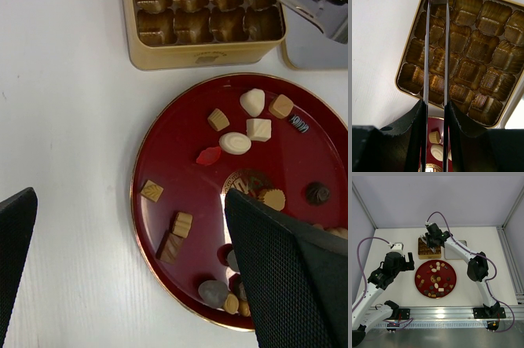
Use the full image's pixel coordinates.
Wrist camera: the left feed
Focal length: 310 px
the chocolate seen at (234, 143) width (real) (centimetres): 2.7
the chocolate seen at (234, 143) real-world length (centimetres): 3.9
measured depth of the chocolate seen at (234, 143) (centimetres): 37.3
